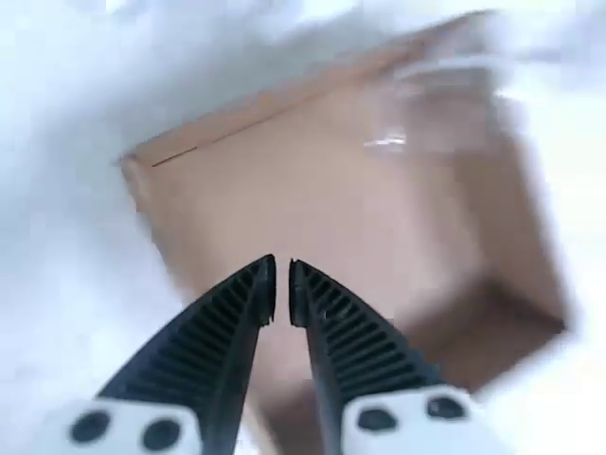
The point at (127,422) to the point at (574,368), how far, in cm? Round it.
28 cm.
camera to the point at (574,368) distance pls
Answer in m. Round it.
0.26 m.
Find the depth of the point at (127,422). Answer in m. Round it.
0.07 m.
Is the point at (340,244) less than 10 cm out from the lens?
No.
